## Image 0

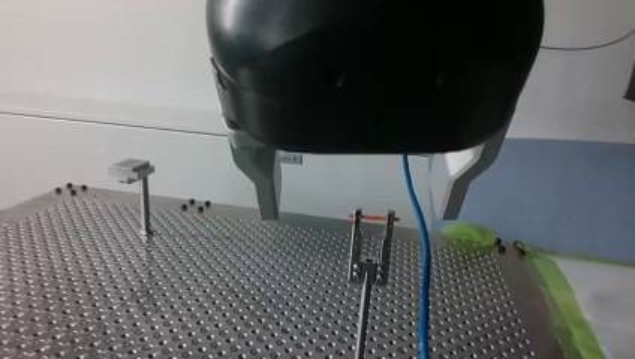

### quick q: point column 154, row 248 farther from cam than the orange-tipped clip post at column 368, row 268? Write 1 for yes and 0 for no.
1

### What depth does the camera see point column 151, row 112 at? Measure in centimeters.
142.3

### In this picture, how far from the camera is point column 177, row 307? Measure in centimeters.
50.1

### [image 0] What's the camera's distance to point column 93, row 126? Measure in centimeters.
132.1

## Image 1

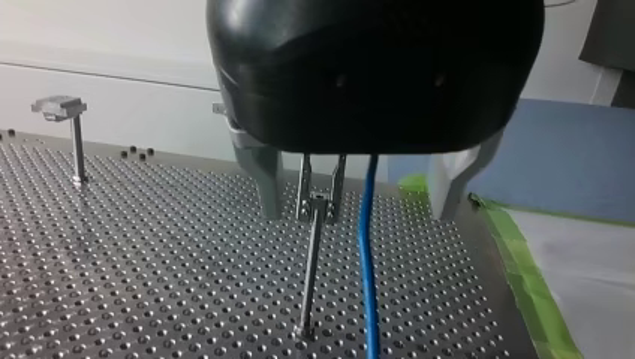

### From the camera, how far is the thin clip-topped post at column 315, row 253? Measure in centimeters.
35.1

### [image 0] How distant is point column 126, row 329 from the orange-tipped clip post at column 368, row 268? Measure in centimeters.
26.2

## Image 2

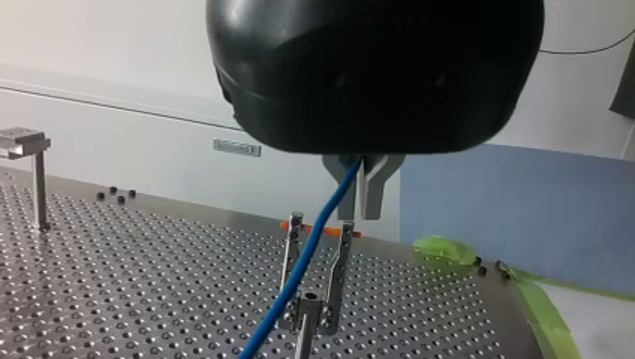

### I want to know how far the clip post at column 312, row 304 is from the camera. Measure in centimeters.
23.4

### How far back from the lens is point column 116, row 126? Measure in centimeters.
113.2

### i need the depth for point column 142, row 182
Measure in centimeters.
117.0

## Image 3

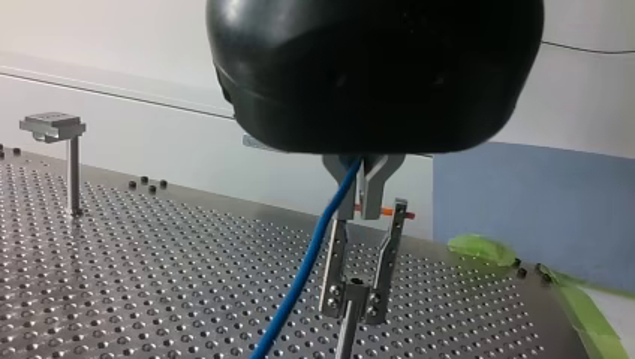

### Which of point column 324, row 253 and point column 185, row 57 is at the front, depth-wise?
point column 324, row 253

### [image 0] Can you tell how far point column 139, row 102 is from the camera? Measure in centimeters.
153.6

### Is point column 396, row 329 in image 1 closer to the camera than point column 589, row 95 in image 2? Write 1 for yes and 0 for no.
1

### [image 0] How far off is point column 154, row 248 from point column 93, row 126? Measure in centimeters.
85.1

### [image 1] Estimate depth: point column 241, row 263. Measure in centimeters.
46.6

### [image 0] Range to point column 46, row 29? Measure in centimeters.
151.0

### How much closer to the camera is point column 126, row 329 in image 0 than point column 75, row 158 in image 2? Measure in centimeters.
71.7

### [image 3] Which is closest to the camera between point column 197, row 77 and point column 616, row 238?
point column 616, row 238

